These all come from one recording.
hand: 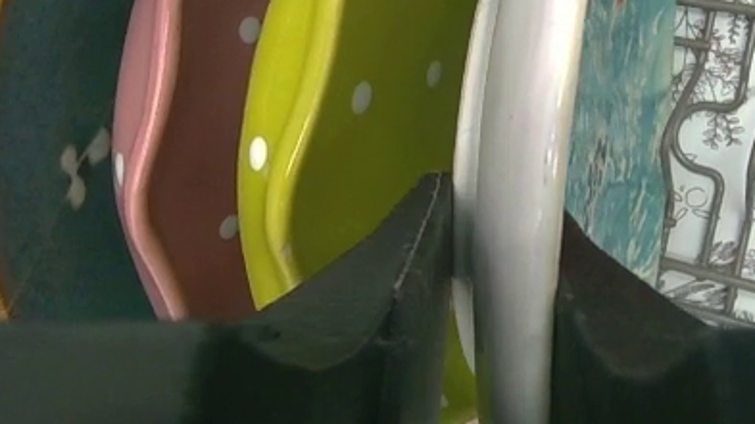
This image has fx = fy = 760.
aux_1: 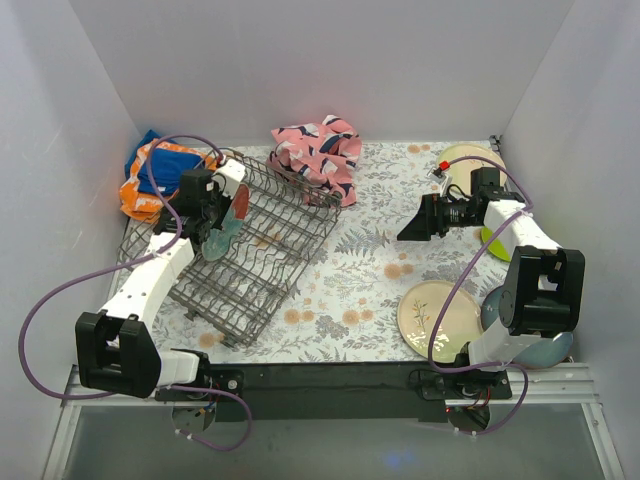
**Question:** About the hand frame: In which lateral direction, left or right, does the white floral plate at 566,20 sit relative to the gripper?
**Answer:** right

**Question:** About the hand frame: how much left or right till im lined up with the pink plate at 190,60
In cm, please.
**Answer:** left 5.8

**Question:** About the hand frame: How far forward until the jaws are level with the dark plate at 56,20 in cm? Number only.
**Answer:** 2.7

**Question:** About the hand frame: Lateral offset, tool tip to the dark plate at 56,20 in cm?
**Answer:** left 8.7

